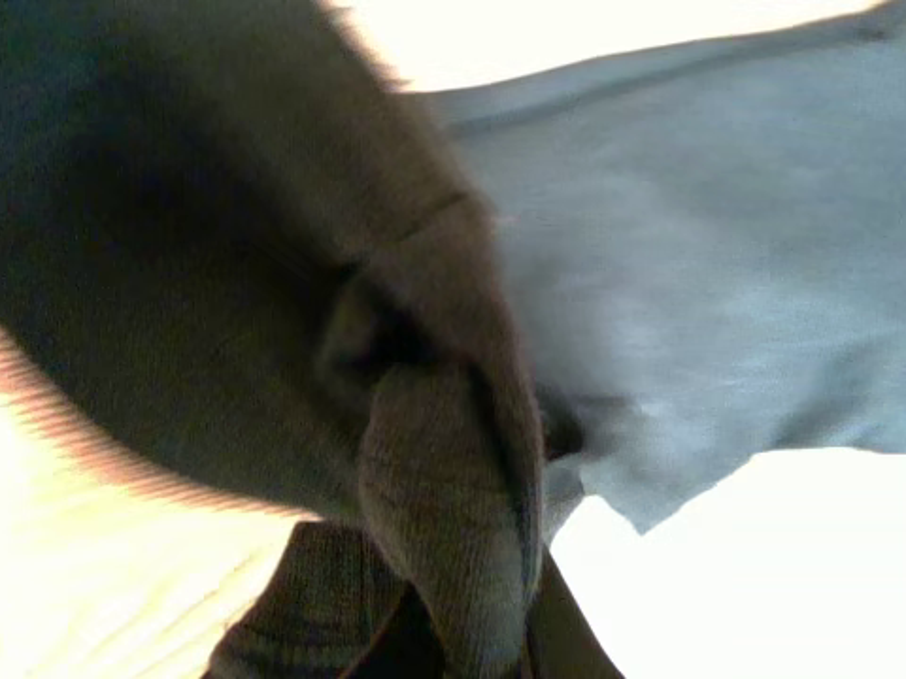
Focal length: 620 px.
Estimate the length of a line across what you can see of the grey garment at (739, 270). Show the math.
Real span: about 14.2 cm
Edges: (692, 44), (777, 447)
Apparent span = sqrt((777 - 692)^2 + (447 - 44)^2) = 412 px
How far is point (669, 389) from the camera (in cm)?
20.5
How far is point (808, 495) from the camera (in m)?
0.253
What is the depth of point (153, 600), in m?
0.222
